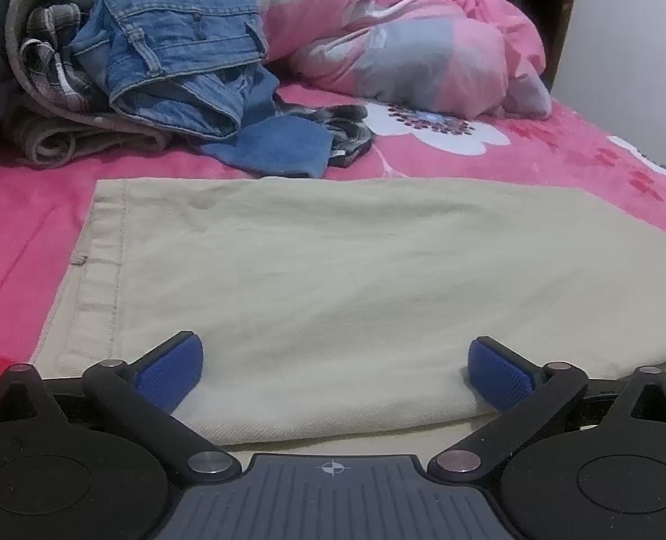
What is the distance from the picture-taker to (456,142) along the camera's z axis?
1.659 feet

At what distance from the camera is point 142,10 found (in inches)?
12.27

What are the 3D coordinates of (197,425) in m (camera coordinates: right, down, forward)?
(-0.044, 0.052, 0.127)

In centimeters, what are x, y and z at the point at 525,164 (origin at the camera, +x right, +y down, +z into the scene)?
(24.6, -13.2, 48.6)

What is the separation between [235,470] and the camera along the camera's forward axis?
0.063 m

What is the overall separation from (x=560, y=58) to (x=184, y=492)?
2.480 m

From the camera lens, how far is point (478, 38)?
21.75 inches

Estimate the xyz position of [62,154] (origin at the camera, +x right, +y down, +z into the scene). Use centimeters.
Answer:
(-25.1, -10.3, 32.0)

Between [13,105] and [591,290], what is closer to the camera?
[591,290]

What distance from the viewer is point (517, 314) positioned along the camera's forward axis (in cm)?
19.6

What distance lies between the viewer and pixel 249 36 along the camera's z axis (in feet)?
1.348

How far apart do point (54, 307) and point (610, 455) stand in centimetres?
19.7

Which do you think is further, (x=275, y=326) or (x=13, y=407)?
(x=275, y=326)

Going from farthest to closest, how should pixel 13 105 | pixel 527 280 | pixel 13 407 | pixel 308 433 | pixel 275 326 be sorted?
1. pixel 13 105
2. pixel 527 280
3. pixel 275 326
4. pixel 308 433
5. pixel 13 407

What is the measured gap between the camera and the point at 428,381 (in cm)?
15.7

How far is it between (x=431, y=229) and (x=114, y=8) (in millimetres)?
359

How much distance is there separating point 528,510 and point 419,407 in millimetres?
100

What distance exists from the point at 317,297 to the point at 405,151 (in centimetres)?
31.0

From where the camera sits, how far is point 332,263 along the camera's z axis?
20.8 cm

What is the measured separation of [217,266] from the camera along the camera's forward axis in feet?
0.643

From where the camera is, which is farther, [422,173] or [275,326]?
[422,173]

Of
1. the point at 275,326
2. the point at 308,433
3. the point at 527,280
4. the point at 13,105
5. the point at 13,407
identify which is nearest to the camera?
the point at 13,407

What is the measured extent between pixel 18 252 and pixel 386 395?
23.4 centimetres
